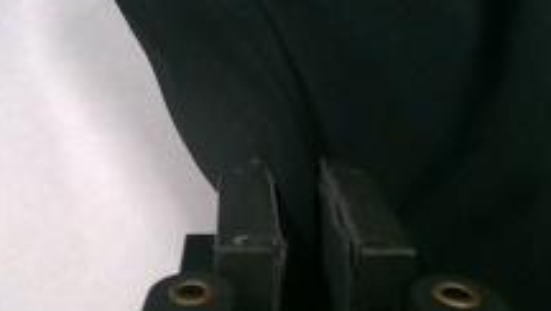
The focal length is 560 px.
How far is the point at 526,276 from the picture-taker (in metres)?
0.10

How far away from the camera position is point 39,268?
0.405 ft

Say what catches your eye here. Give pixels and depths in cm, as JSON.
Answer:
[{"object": "black cloth", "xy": [462, 87], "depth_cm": 12.6}]

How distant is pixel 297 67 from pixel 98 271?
0.07 metres

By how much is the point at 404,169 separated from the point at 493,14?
53 mm

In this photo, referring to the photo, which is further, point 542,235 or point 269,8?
point 269,8

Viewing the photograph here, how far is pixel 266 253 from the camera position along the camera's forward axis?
6.9 centimetres

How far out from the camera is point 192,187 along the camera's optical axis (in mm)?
134

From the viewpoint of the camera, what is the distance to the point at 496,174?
11.2 centimetres

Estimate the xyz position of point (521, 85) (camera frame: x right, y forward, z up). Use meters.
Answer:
(0.054, 0.126, 0.015)

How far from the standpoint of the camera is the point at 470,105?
0.12 metres

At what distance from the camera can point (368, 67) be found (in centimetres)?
12.9

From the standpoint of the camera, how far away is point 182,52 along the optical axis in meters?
0.12

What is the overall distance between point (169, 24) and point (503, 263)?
8.2 cm

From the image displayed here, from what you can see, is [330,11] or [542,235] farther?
[330,11]

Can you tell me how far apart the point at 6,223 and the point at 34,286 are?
0.059 feet

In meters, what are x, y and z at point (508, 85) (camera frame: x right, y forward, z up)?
(0.051, 0.126, 0.015)
